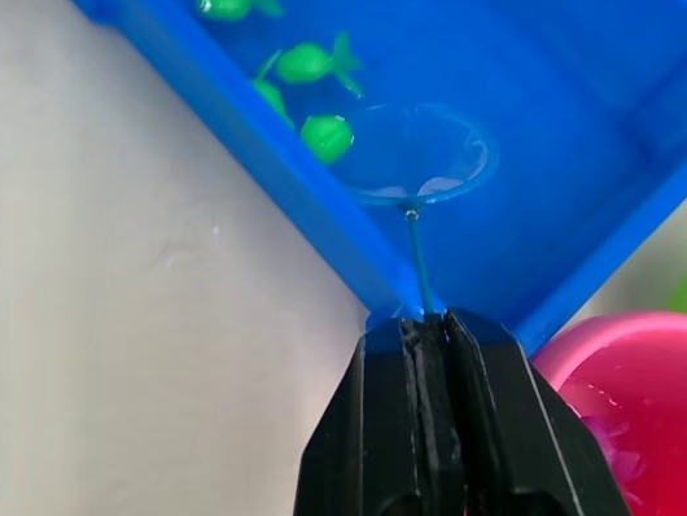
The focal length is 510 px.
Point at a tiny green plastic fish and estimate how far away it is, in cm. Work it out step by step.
Location: (306, 64)
Opposite edges: (286, 51), (360, 65)
Apparent span = sqrt((360 - 286)^2 + (65 - 51)^2) = 75 px
Physical span ≈ 3.5 cm
Distance = focal length * physical span / apparent span = 510 * 3.5 / 75 = 23.8 cm
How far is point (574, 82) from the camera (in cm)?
26.7
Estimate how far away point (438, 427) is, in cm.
6.6
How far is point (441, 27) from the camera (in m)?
0.257
